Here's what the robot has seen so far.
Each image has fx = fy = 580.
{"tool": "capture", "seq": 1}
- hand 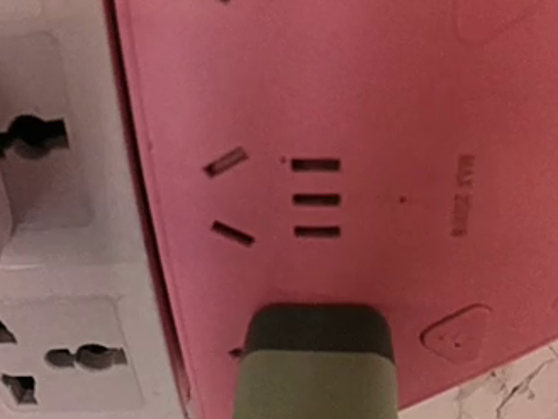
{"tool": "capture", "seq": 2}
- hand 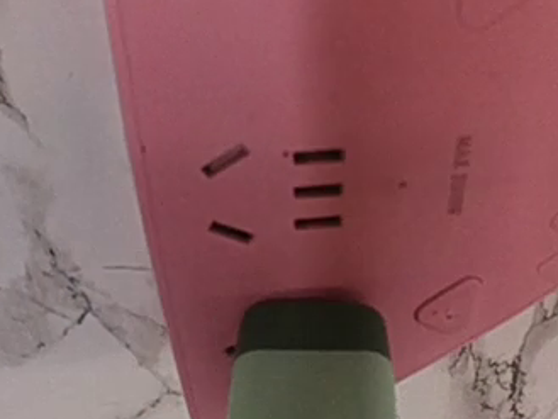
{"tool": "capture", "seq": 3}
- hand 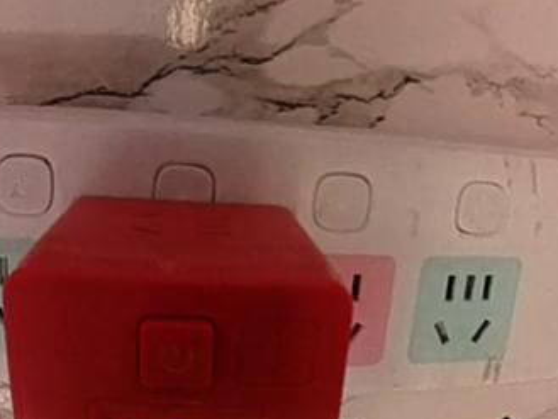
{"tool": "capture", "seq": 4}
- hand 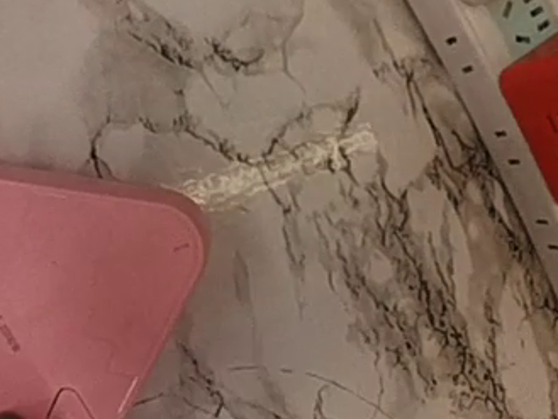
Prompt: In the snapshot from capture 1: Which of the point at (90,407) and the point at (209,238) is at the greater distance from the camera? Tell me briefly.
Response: It's the point at (90,407).

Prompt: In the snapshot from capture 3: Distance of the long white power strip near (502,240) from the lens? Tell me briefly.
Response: It's roughly 0.165 meters from the lens.

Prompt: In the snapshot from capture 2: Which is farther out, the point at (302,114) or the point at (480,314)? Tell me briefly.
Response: The point at (480,314) is more distant.

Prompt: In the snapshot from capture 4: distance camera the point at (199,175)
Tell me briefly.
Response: It's 0.205 meters away.

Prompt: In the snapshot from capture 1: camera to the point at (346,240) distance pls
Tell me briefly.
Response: Somewhere near 0.090 meters.

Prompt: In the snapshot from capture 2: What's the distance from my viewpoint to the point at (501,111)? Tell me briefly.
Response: 0.082 meters from the camera.

